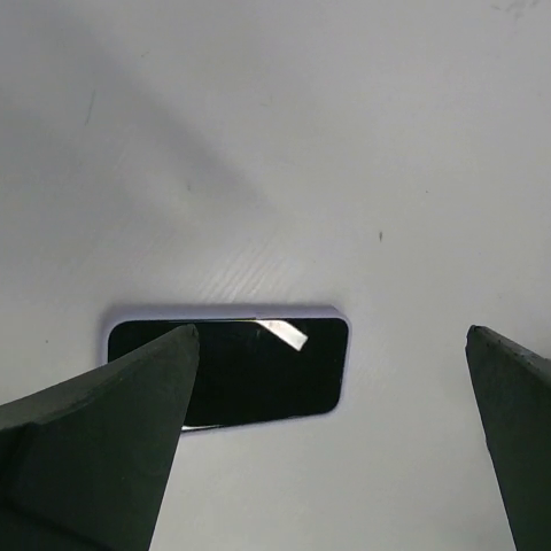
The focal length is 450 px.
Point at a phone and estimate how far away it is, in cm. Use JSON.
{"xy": [271, 364], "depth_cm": 28.3}
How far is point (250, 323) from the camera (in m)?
0.27
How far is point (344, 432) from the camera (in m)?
0.33
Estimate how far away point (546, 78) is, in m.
0.34
